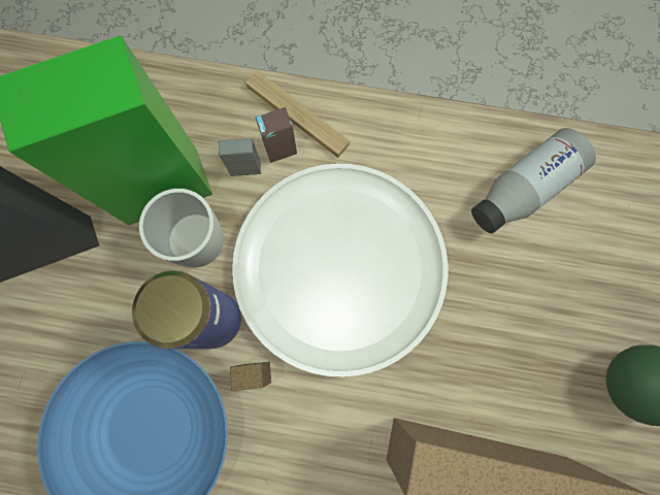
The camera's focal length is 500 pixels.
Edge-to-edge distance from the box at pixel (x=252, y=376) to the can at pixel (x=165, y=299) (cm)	2.3
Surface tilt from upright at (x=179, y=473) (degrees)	56
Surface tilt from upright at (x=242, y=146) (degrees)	89
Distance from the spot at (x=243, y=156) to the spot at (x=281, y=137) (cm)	3.7
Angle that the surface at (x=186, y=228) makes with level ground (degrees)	0
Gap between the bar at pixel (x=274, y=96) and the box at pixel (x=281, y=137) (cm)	1.3
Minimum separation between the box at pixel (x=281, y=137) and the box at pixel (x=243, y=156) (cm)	0.9
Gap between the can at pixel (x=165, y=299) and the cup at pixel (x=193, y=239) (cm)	2.1
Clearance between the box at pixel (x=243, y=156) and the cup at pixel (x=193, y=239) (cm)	4.1
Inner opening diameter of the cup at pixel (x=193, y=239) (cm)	5.6
